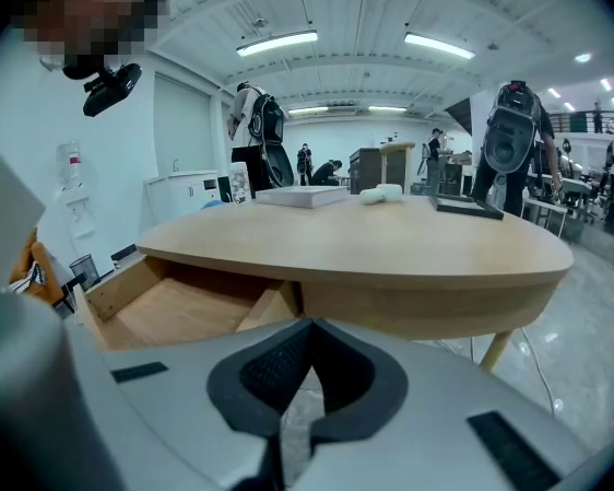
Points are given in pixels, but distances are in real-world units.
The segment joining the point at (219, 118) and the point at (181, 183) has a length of 219.5cm.
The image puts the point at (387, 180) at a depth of 134.2cm.
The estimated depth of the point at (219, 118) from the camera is 276.5cm.
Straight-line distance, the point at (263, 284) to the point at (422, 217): 30.8cm.
